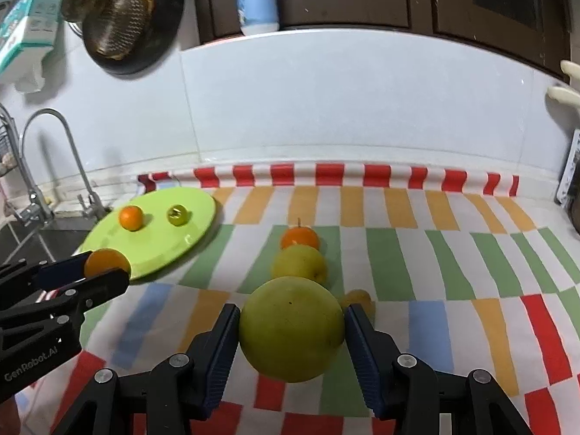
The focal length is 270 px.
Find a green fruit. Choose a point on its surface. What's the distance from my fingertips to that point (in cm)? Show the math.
Where the fingertips would meet: at (294, 311), depth: about 12.9 cm
Green fruit: at (291, 322), depth: about 9.9 cm
Ahead = object depth - fingertip depth = 9.9 - 12.9 = -3.0 cm
Right of the fingertips: about -0.1 cm
Down from the fingertips: about -0.4 cm
Total distance = sqrt(ahead^2 + right^2 + down^2) = sqrt((-3.0)^2 + (-0.1)^2 + (-0.4)^2) = 3.0 cm
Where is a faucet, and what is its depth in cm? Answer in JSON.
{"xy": [96, 210], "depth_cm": 42.1}
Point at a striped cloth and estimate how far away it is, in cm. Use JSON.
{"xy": [472, 284], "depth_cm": 23.1}
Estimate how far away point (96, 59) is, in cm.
29.3
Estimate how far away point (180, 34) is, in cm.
30.7
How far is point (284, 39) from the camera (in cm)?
30.2
